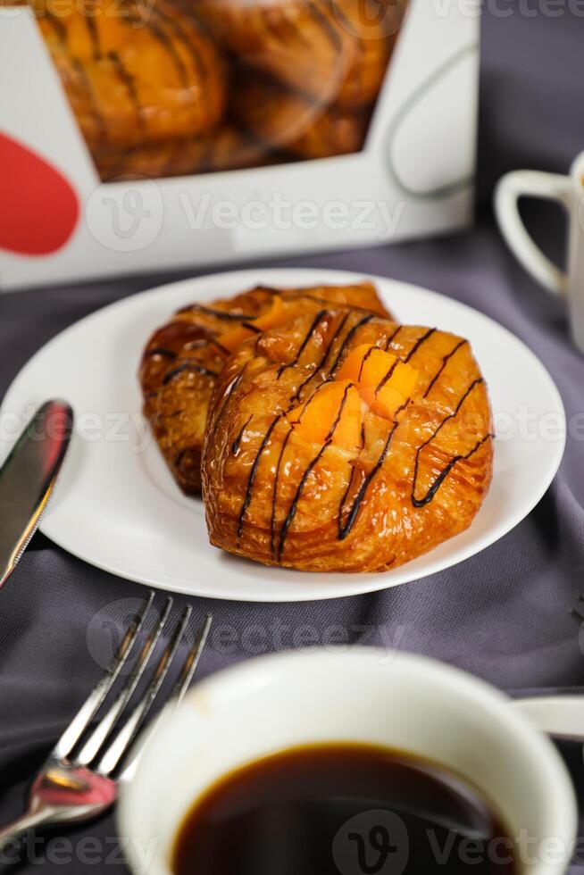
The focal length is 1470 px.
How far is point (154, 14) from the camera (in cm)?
59.2
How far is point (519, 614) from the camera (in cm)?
46.3
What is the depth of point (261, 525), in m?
0.453
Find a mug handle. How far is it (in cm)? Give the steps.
Location: (518, 228)
Endpoints: (522, 170), (548, 290)
Size in pixels = sqrt((548 - 522)^2 + (290 - 170)^2) = 123 px
True size ≈ 5.1 cm
Distance = focal length * true size / size in pixels = 1470 * 5.1 / 123 = 61.0 cm
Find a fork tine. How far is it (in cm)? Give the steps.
Location: (145, 703)
Endpoints: (104, 774), (191, 606)
Size in pixels = sqrt((191 - 104)^2 + (774 - 606)^2) = 189 px
True size ≈ 5.3 cm
Distance = focal length * true size / size in pixels = 1470 * 5.3 / 189 = 41.2 cm
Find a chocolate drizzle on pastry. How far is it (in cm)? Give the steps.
Location: (452, 461)
Endpoints: (416, 506), (480, 377)
Size in pixels = sqrt((480 - 416)^2 + (506 - 377)^2) = 144 px
True size ≈ 4.5 cm
Distance = focal length * true size / size in pixels = 1470 * 4.5 / 144 = 45.9 cm
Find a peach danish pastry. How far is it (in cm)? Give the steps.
Location: (346, 445)
Endpoints: (204, 485), (488, 404)
Size in pixels = sqrt((488 - 204)^2 + (485 - 404)^2) = 295 px
True size ≈ 9.3 cm
Distance = focal length * true size / size in pixels = 1470 * 9.3 / 295 = 46.3 cm
